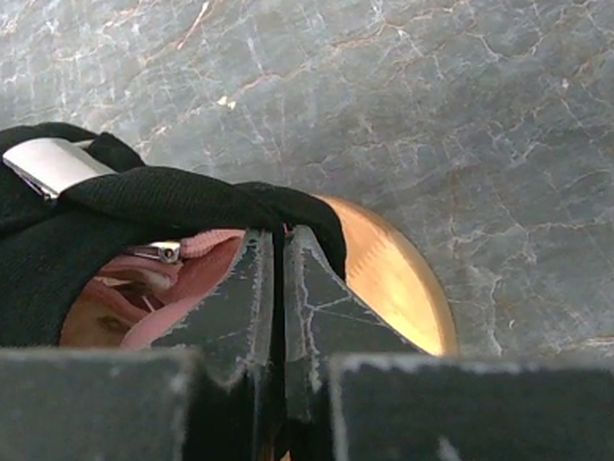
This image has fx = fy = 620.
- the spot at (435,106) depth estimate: 0.290 metres
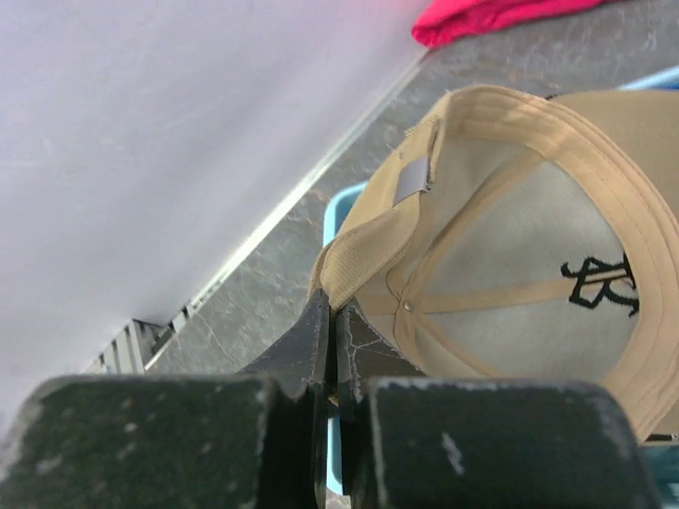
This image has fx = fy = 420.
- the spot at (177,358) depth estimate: 0.496 metres
